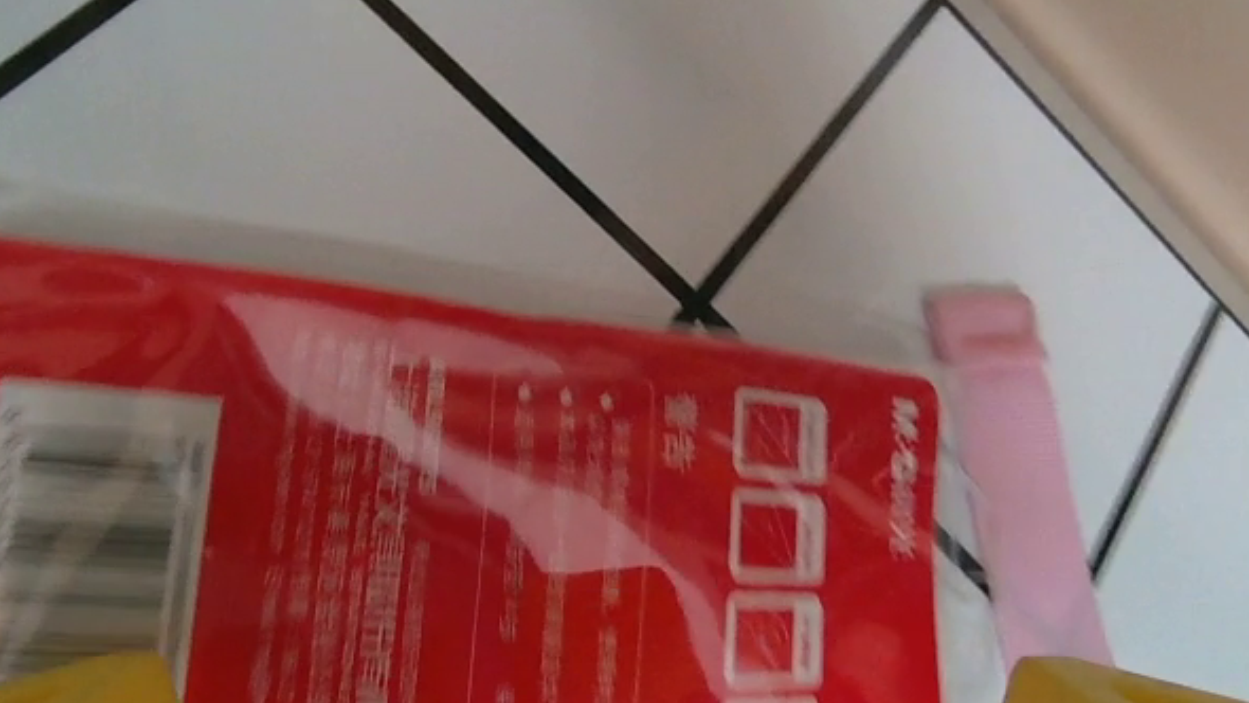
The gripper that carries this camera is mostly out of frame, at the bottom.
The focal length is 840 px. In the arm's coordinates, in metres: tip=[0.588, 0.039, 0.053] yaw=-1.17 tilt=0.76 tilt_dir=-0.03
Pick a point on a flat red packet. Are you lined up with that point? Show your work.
Flat red packet: at (456, 555)
Where the gripper would land if lowered straight down: (518, 670)
Gap right in the picture ≈ -0.010 m
Gap up in the picture ≈ 0.015 m
Picture right, in the arm's axes = (cos(yaw), sin(yaw)) = (cos(-1.17), sin(-1.17)) = (0.390, -0.921)
Picture up, in the arm's axes = (-sin(yaw), cos(yaw)) = (0.921, 0.390)
Move = gap right × picture right + gap up × picture up = -0.010 × (0.390, -0.921) + 0.015 × (0.921, 0.390) = (0.010, 0.015) m
Goal = tip + move = (0.588, 0.039) + (0.010, 0.015) = (0.598, 0.054) m
Length of the move = √(0.010² + 0.015²) = 0.018 m
Lined up (within 0.02 m)? 0.018 < 0.02, so yes
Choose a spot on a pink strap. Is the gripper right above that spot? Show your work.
Pink strap: at (1017, 492)
Where the gripper would land if lowered straight down: (518, 670)
Gap right in the picture ≈ 0.104 m
Gap up in the picture ≈ 0.029 m
Picture right, in the arm's axes = (cos(yaw), sin(yaw)) = (cos(-1.17), sin(-1.17)) = (0.390, -0.921)
Picture up, in the arm's axes = (-sin(yaw), cos(yaw)) = (0.921, 0.390)
Move = gap right × picture right + gap up × picture up = 0.104 × (0.390, -0.921) + 0.029 × (0.921, 0.390) = (0.067, -0.084) m
Goal = tip + move = (0.588, 0.039) + (0.067, -0.084) = (0.655, -0.045) m
Length of the move = √(0.067² + (-0.084)²) = 0.107 m
Lined up (within 0.02 m)? 0.107 ≥ 0.02, so no
